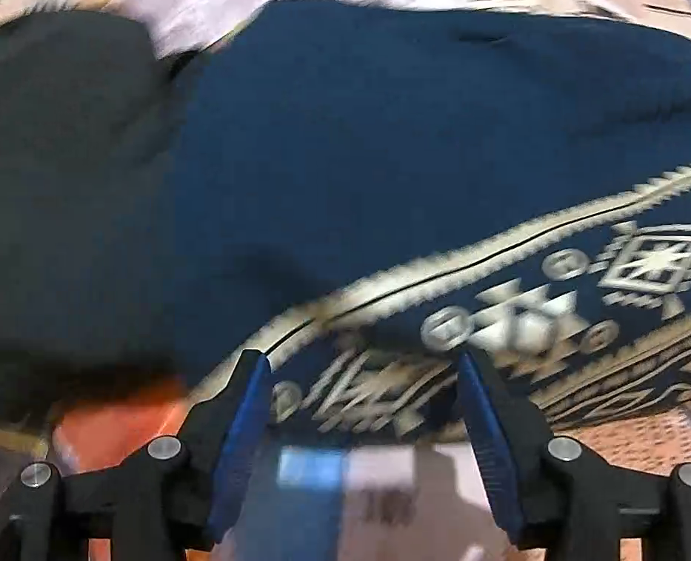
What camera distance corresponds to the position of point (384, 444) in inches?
6.32

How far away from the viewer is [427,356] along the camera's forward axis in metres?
0.129

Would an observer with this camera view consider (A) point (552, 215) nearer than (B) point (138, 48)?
Yes

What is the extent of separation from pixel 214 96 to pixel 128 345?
0.305ft

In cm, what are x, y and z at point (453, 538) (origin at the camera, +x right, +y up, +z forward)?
(3.7, -9.3, 14.2)

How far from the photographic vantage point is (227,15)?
317 mm

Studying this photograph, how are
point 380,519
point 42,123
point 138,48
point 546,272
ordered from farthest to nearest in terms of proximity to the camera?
point 138,48 > point 42,123 > point 380,519 > point 546,272

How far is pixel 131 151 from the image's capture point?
0.169 meters

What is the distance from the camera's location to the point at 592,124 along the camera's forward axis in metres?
0.152

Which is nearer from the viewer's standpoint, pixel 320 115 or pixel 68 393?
pixel 320 115

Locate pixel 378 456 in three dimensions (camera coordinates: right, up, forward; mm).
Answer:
(12, -67, 164)

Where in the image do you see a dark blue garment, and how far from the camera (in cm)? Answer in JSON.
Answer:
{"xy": [439, 124], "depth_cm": 14.7}

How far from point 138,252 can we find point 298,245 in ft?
0.185

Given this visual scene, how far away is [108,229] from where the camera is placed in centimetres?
14.4

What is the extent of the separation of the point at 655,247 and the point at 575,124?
5.8cm

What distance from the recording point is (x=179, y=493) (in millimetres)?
70

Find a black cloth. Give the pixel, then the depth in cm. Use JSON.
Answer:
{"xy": [24, 213], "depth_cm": 14.6}

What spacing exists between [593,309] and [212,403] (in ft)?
0.361

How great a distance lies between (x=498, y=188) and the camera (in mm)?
139
